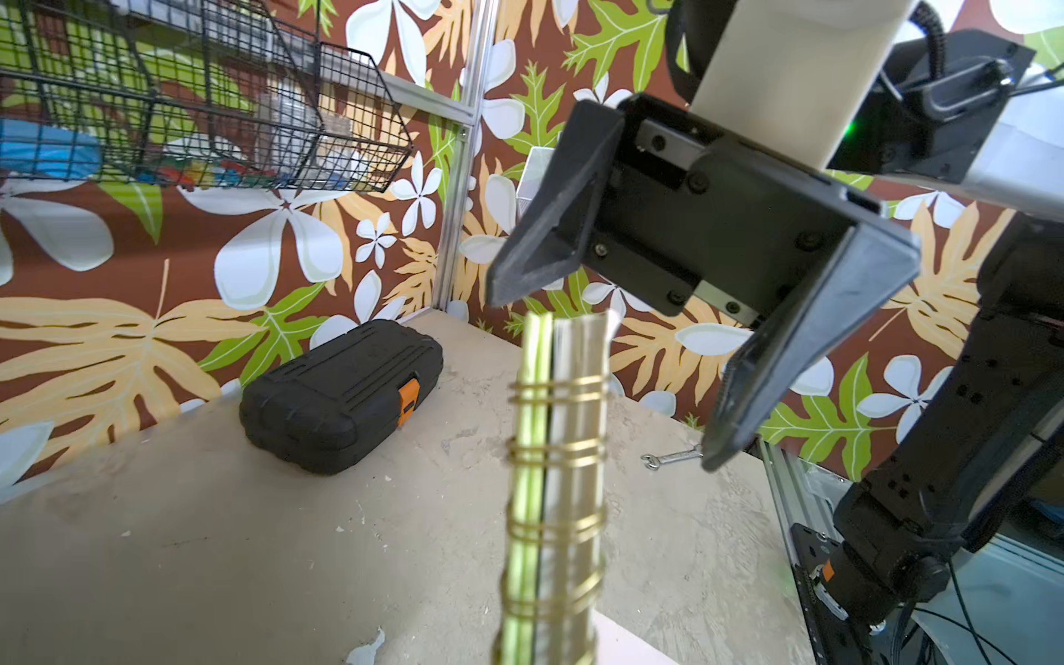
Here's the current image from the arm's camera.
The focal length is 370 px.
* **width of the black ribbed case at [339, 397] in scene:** 13.9 cm.
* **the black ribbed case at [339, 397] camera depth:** 40.4 cm.
